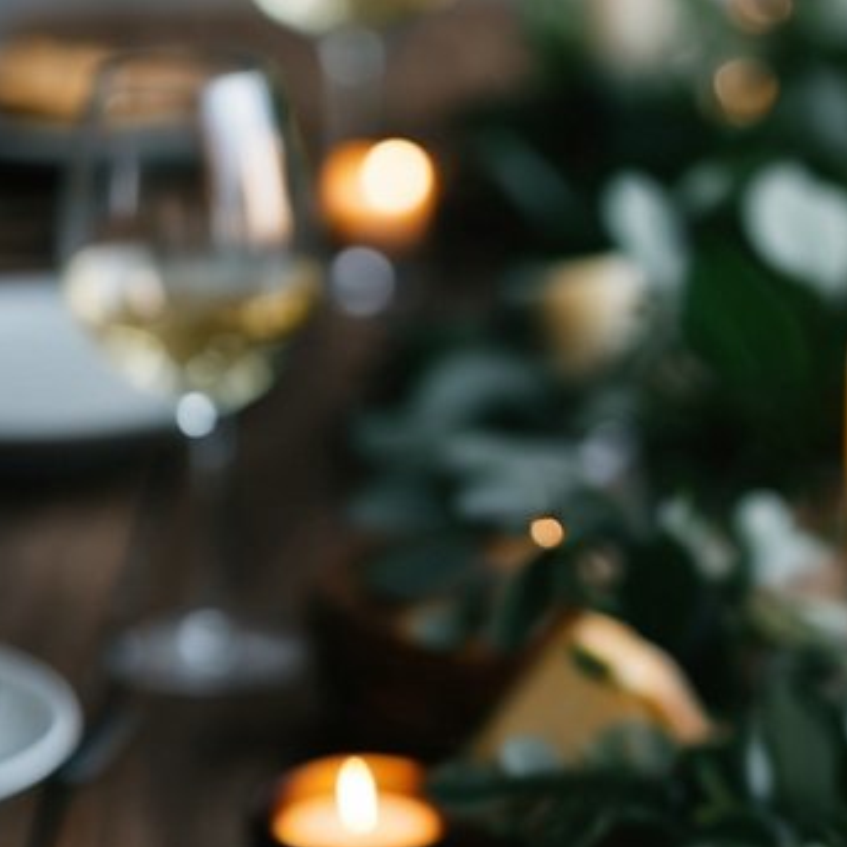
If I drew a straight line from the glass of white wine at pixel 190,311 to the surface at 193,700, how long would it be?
~0.13 meters

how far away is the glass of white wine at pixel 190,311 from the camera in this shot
It's roughly 1.67 meters from the lens.

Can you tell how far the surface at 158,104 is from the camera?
1.64 meters or so.

